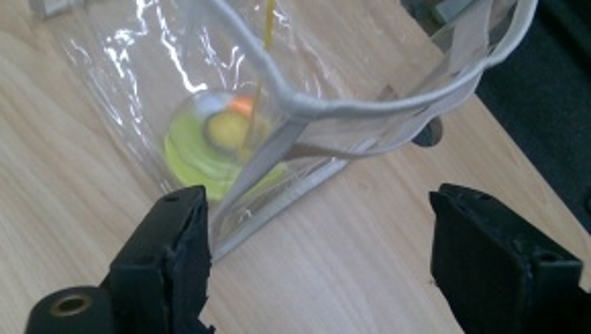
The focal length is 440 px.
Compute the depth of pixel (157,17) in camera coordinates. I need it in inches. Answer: Depth: 15.2 inches.
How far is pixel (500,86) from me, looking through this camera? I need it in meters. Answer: 1.471 meters or so.
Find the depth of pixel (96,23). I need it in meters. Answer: That's 0.367 meters.
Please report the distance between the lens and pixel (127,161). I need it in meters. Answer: I'd say 0.335 meters.
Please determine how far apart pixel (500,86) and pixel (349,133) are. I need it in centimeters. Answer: Around 145.7 centimeters, point to point.
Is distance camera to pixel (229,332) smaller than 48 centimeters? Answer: Yes
